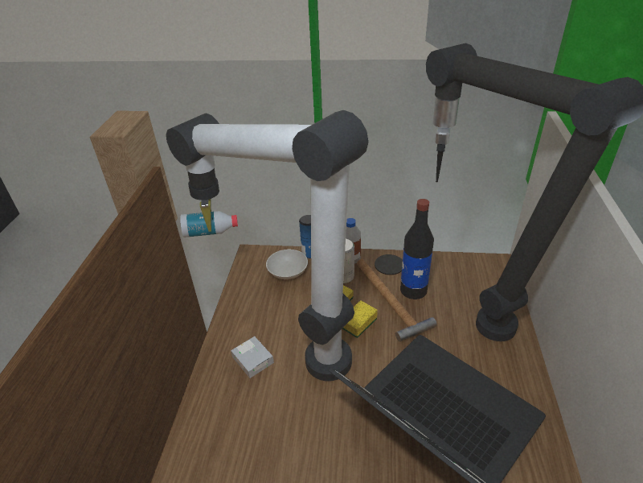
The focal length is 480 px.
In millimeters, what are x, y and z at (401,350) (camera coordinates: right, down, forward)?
(201, 274, 1212)

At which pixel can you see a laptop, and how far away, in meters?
(452, 410), 1.062 meters

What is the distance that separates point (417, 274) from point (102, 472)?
3.048 feet

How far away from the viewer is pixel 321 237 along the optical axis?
0.896 metres

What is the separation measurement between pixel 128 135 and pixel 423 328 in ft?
6.201

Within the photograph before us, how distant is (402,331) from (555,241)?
423 millimetres

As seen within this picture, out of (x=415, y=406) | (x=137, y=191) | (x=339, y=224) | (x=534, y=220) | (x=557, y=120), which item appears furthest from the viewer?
(x=137, y=191)

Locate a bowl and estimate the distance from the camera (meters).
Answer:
(287, 264), 1.480 meters

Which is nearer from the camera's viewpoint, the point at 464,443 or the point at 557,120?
the point at 464,443

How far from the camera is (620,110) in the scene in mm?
757

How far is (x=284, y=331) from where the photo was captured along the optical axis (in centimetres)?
127.7

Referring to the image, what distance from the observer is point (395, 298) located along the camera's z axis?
1.323m

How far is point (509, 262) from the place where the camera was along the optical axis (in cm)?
109.7

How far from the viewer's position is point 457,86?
1.083 meters

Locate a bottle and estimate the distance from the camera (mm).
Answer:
[417, 254], 1248 mm

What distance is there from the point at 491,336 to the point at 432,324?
0.148 metres

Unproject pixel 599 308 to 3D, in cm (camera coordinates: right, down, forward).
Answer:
(51.7, 12.5, 89.5)

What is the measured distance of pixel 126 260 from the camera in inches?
49.41

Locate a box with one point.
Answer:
(252, 357)

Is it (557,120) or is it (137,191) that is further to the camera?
(137,191)

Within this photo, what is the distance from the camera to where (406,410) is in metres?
1.066
